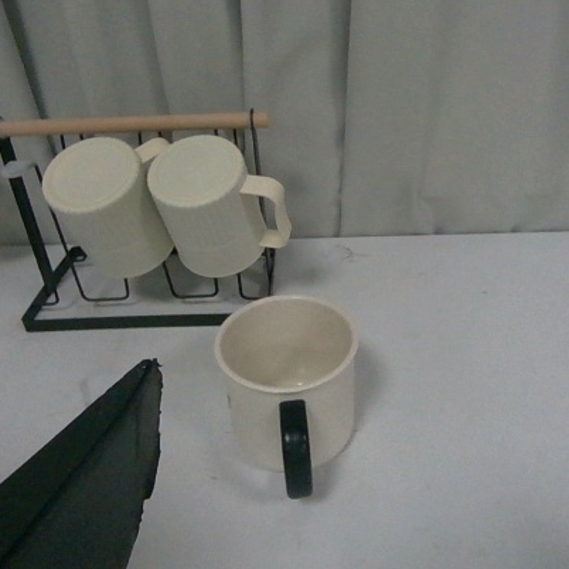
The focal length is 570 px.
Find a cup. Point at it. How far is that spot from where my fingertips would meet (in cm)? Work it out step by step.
Where the fingertips would meet: pixel (366, 362), depth ≈ 10.0 cm
Cup: pixel (285, 353), depth ≈ 43.5 cm
Forward = object depth - fingertip depth = 43.5 - 10.0 = 33.5 cm
Right of the fingertips ≈ -3.6 cm
Down from the fingertips ≈ 6.8 cm
Distance = √(forward² + right² + down²) = √(33.5² + (-3.6)² + 6.8²) = 34.4 cm
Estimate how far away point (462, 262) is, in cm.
60.3
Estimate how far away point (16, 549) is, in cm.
6.6
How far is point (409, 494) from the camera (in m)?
0.36
